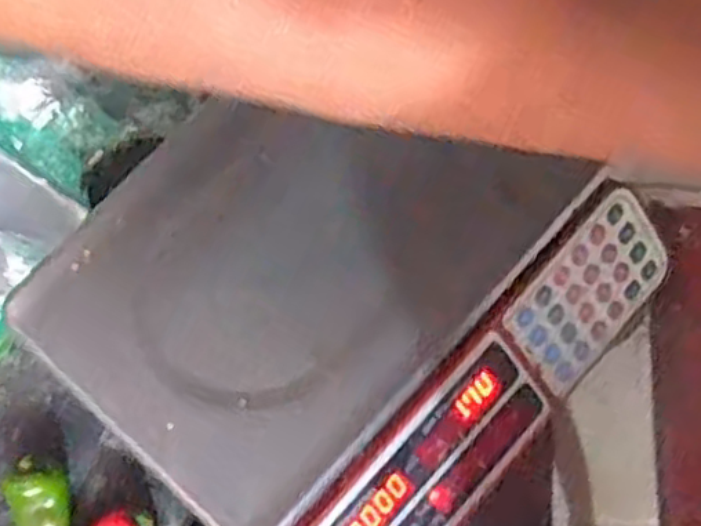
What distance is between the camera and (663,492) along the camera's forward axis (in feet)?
3.208

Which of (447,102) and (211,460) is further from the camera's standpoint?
(211,460)

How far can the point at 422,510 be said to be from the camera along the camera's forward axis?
56.3cm

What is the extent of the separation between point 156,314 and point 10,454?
0.180m

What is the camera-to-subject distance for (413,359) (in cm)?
53.9

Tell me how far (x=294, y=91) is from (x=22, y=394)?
0.413m

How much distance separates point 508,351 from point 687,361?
452 millimetres

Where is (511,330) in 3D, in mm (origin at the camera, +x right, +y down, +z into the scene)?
(102, 44, 575)

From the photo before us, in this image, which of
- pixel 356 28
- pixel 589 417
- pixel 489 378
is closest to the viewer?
pixel 356 28

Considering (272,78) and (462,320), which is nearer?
(272,78)

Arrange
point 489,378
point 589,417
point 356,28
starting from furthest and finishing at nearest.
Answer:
point 589,417, point 489,378, point 356,28

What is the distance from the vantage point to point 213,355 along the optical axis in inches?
21.01

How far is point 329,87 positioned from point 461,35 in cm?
4.8

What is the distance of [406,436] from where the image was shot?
550mm

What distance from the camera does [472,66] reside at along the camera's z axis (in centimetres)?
31.2

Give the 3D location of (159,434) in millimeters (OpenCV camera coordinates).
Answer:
(-116, 104, 517)

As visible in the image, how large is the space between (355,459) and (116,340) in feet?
0.542

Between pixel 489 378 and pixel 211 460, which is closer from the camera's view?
pixel 211 460

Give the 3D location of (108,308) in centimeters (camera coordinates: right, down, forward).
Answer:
(-15.1, 2.8, 53.2)

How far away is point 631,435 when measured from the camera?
4.445ft

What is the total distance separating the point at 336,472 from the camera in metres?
0.526

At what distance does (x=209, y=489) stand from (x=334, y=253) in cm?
16.2

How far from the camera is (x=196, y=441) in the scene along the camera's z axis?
1.697 feet
